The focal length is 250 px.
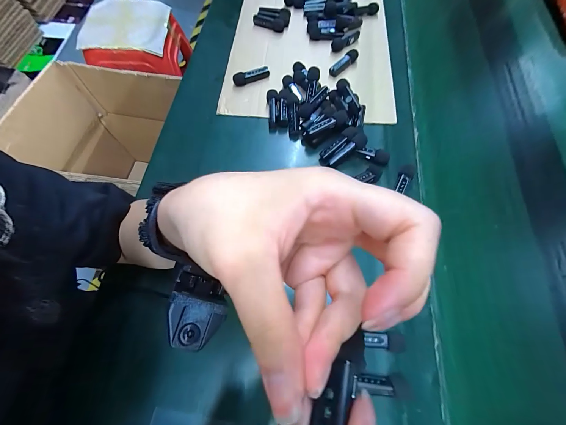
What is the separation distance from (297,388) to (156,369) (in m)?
0.29

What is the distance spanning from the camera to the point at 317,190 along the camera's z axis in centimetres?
9.1

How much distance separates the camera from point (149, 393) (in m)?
0.28

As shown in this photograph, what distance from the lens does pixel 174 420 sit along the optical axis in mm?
258

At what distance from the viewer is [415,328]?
0.946ft

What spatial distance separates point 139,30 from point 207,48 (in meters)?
0.65

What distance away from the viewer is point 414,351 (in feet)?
0.91

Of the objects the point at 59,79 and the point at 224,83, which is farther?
the point at 59,79

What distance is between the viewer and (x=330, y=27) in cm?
46.7

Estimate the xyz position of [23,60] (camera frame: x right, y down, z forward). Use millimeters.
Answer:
(-1559, -914, 1484)

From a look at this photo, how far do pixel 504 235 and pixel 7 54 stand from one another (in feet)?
7.84

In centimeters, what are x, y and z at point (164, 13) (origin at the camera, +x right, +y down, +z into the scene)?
(-43.5, -73.0, 90.5)

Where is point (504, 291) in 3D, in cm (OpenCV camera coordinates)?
(31.5, 11.2, 35.2)

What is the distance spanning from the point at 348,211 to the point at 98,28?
3.932 ft

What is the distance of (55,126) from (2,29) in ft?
4.75

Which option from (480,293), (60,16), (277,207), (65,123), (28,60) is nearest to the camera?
(277,207)

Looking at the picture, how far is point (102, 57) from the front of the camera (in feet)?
2.87

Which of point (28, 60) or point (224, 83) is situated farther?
point (28, 60)

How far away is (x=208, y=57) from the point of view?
0.49 meters

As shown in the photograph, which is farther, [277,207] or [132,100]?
[132,100]

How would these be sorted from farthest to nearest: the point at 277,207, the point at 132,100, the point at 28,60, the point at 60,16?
the point at 60,16 → the point at 28,60 → the point at 132,100 → the point at 277,207

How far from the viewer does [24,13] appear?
1.55 meters

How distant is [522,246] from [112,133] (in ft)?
3.34
